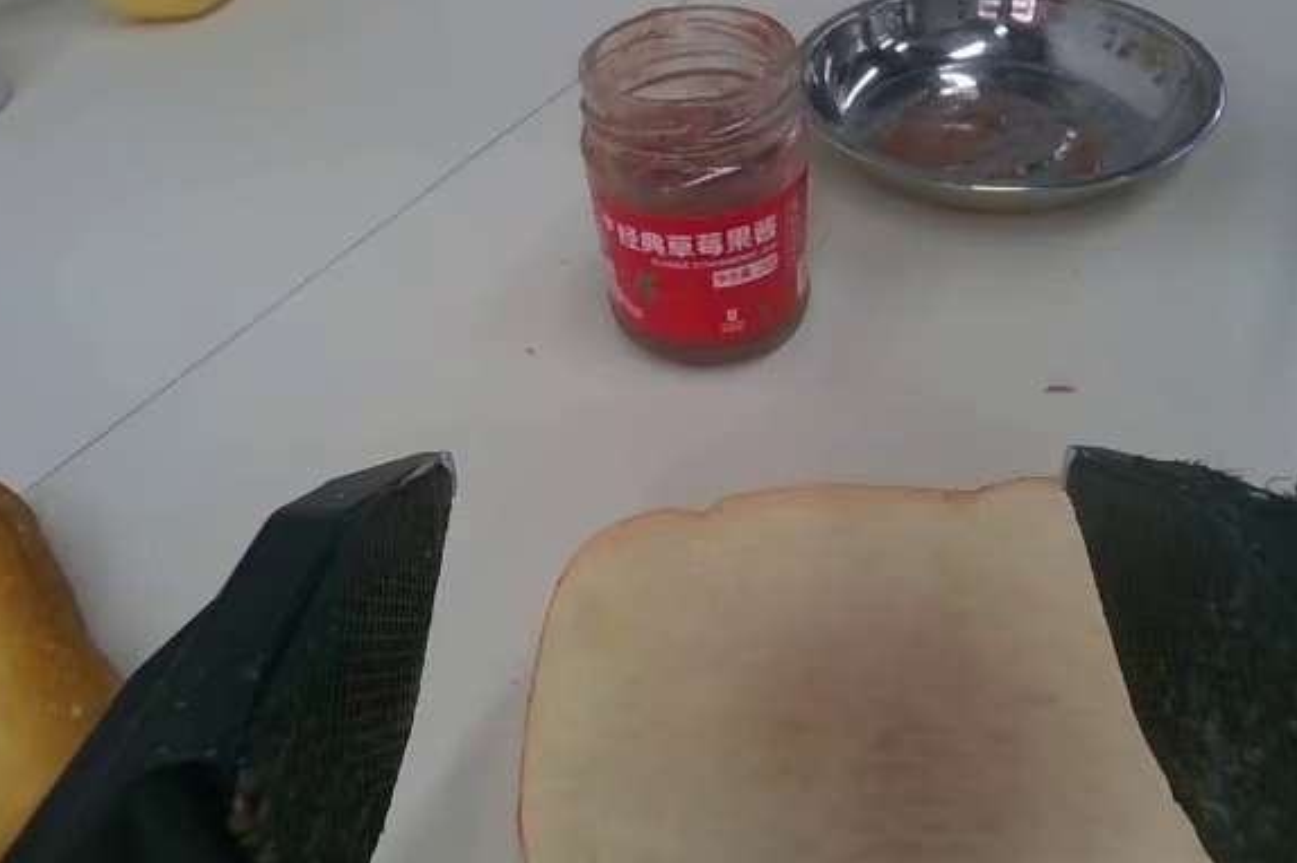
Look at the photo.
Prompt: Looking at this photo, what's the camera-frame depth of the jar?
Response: 196 mm

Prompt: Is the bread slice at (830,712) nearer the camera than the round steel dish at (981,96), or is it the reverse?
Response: The bread slice

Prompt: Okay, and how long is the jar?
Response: 89 mm

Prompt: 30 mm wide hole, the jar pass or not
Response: No

